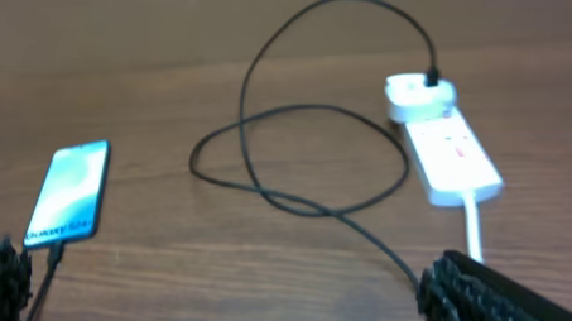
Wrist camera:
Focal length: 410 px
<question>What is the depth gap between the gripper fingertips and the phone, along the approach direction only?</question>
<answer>0.274 meters.</answer>
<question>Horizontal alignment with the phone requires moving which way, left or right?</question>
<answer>Left.</answer>
